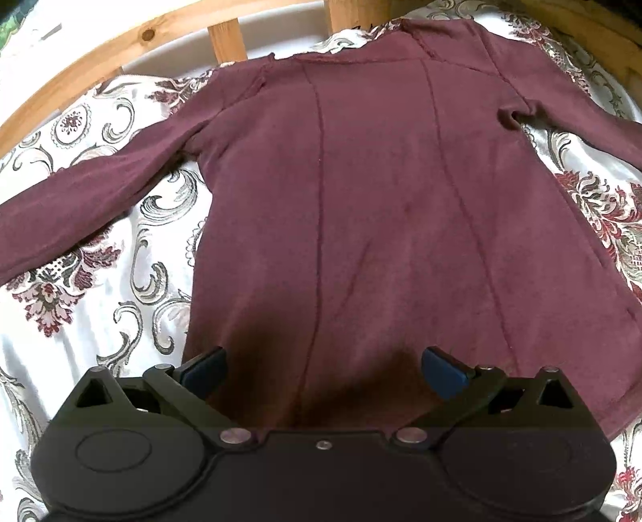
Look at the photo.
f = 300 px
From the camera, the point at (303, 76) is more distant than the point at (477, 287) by 106 mm.
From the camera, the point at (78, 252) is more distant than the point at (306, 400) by 71 mm.
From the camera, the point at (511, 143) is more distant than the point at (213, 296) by 44 mm.
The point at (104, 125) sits 272 mm from the camera.
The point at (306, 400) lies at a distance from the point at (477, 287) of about 128 mm.
